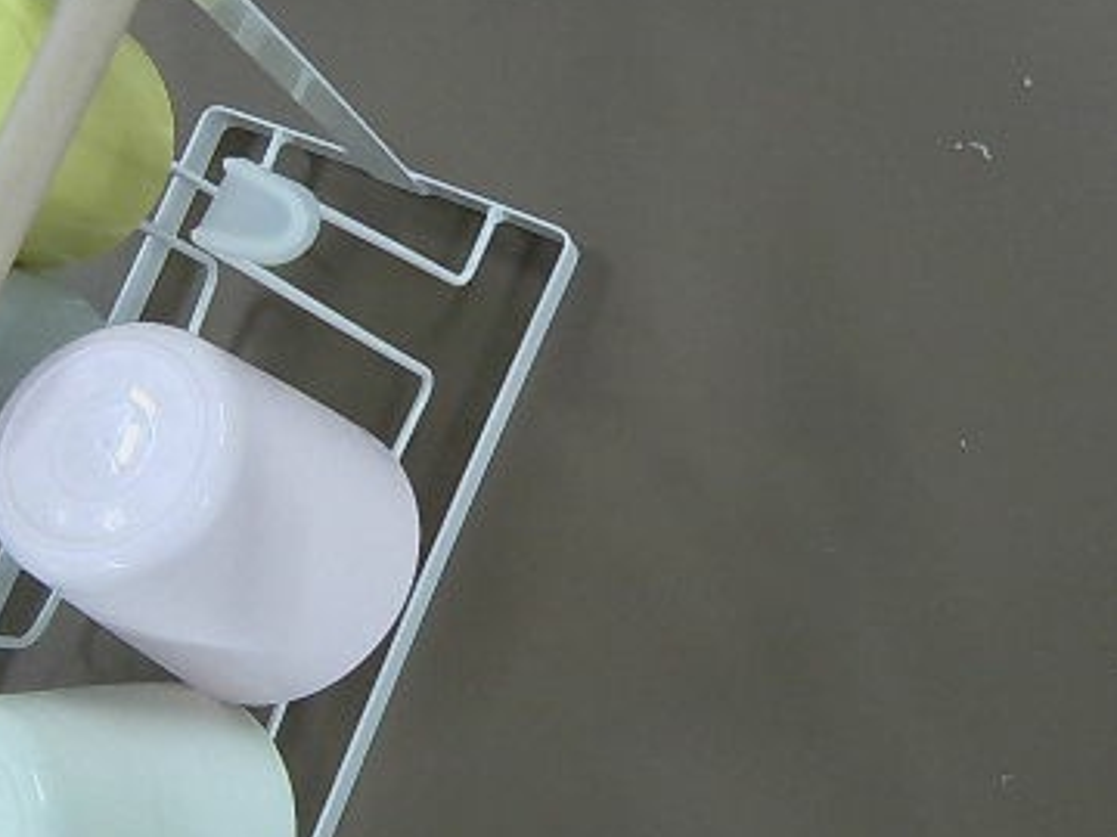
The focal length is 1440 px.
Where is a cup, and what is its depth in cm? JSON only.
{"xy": [203, 509], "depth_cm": 28.7}
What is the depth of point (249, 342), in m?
0.465
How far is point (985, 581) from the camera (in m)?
0.419
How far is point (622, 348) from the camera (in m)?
0.447
